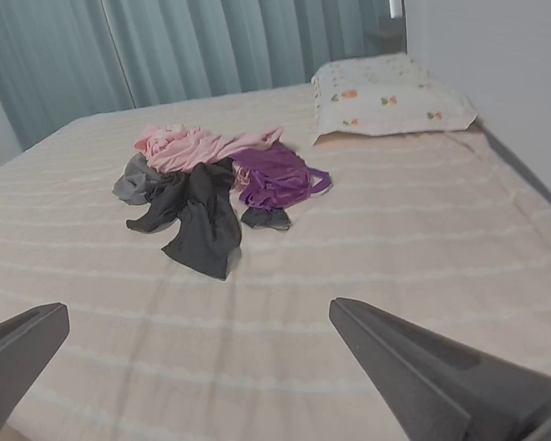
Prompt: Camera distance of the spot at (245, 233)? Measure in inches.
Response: Roughly 20.8 inches

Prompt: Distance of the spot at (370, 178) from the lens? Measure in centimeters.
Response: Roughly 62.1 centimeters

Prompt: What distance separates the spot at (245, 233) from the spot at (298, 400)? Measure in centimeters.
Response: Roughly 29.5 centimeters

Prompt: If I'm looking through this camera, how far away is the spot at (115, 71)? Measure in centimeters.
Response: Roughly 157.7 centimeters

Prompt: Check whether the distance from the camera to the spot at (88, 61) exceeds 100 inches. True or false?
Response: False

